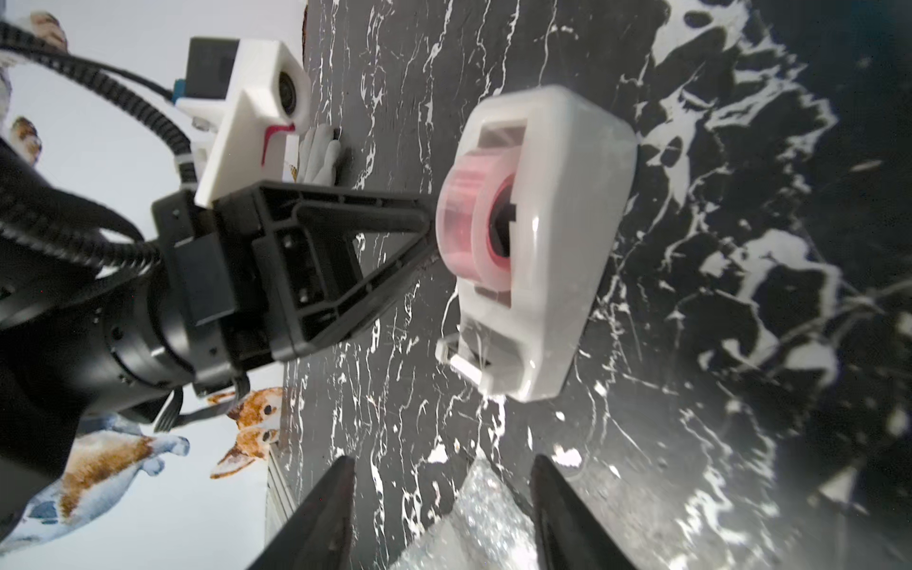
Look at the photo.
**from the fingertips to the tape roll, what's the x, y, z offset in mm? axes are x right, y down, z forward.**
(13, -89, 18)

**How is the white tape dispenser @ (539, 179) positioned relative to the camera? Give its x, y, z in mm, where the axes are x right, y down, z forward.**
(32, -34, 108)

